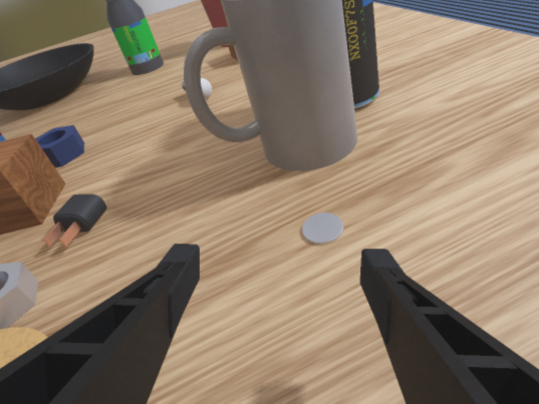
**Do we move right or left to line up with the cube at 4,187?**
left

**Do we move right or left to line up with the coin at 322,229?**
right

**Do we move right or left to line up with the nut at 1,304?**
left

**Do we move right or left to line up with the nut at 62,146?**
left

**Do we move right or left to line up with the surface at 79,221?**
left

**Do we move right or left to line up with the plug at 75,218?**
left

